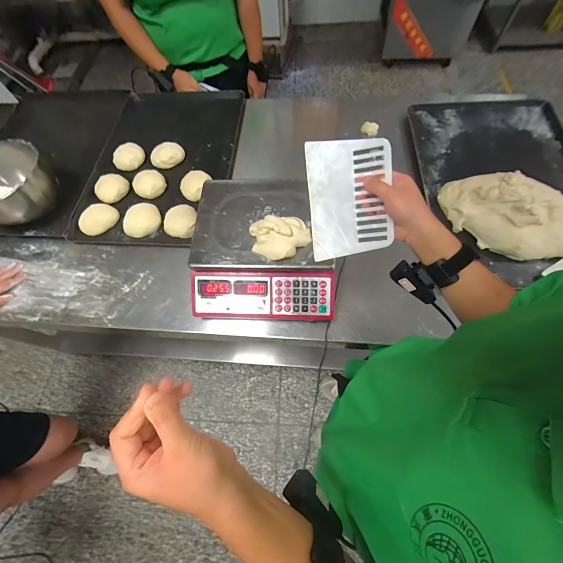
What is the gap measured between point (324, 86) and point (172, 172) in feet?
5.980

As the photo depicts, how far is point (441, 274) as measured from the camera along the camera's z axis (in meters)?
0.372

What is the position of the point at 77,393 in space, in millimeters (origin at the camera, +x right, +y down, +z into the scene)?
(-974, 538, 1342)

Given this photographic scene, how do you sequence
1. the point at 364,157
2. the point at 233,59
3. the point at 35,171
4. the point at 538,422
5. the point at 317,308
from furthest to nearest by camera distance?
the point at 233,59 → the point at 35,171 → the point at 317,308 → the point at 364,157 → the point at 538,422

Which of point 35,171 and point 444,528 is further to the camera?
point 35,171

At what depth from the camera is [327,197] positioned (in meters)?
0.416

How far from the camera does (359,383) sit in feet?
1.424

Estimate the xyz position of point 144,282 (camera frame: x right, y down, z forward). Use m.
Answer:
(-0.328, 0.003, 0.675)

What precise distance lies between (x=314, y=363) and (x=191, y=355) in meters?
0.511

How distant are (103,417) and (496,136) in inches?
72.74

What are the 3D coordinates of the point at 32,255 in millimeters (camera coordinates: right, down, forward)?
(-649, -68, 733)

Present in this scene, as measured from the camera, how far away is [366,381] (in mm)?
424

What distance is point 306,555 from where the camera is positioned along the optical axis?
236 mm

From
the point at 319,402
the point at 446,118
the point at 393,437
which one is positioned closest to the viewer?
the point at 393,437

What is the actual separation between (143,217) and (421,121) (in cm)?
84.8

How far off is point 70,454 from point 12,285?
0.792 m

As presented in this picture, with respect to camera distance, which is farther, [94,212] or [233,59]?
[233,59]

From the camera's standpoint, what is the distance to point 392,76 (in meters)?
2.166

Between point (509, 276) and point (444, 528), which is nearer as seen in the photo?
point (444, 528)

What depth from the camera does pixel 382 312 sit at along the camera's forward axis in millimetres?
611

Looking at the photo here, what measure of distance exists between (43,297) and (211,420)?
86.6cm

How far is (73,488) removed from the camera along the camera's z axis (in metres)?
1.181

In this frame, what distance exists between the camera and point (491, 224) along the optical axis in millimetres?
644
